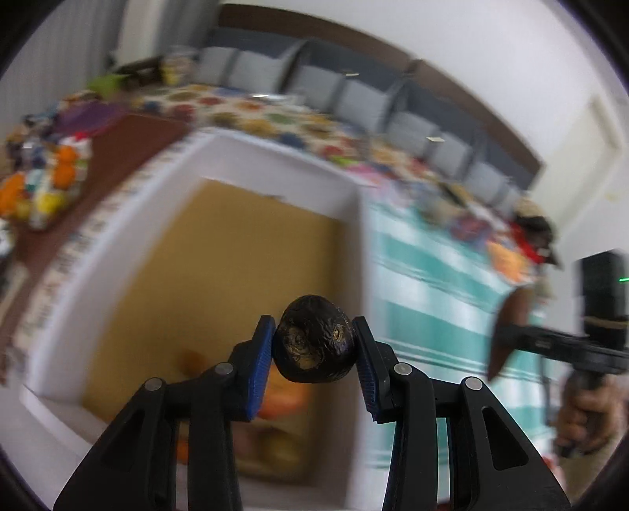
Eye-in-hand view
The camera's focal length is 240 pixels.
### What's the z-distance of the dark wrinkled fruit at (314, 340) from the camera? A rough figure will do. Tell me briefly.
Roughly 103 millimeters from the viewpoint.

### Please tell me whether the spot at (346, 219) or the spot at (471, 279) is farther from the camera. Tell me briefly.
The spot at (471, 279) is the farther one.

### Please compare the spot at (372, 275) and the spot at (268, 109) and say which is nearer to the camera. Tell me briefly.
The spot at (372, 275) is closer.

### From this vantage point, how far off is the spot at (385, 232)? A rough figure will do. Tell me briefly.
It's roughly 521 millimeters from the lens.

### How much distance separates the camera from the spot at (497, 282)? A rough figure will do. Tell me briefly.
Close to 603 millimeters.

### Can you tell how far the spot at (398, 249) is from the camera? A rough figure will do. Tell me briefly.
It's roughly 503 millimeters from the lens.

